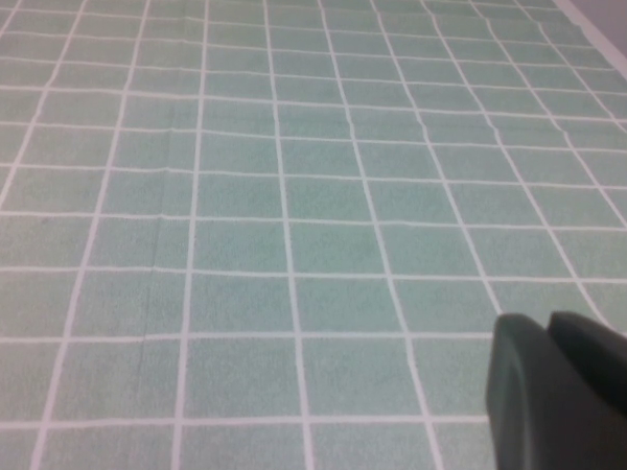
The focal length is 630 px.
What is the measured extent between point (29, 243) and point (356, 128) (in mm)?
206

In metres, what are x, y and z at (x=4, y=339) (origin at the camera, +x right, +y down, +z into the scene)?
(-0.124, 0.042, 0.254)

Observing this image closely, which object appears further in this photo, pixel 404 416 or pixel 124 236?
pixel 124 236

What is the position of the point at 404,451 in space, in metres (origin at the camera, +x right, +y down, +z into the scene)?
(0.034, 0.080, 0.234)

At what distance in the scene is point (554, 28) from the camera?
566 mm

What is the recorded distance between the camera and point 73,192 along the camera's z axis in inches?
12.93

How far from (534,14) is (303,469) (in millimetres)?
508

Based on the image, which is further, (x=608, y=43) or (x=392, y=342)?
(x=608, y=43)

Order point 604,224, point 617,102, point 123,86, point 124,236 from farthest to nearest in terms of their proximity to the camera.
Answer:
1. point 617,102
2. point 123,86
3. point 604,224
4. point 124,236

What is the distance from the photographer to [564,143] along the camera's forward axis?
41.6 cm

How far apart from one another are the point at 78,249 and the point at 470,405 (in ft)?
0.618

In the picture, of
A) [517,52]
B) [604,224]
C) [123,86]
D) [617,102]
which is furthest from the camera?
[517,52]

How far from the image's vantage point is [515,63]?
0.504m

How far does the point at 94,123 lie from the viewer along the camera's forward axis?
37.8 centimetres

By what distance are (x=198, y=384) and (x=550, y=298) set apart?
17.0cm

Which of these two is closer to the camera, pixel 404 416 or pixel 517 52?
pixel 404 416

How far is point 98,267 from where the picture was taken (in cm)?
28.9

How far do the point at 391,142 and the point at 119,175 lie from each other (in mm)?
164

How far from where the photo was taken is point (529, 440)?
82 mm

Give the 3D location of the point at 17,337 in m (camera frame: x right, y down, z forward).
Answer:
(-0.119, 0.042, 0.255)

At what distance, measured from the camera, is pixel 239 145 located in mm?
376

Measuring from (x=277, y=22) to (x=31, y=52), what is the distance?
0.186 metres

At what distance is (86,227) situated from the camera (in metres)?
0.309
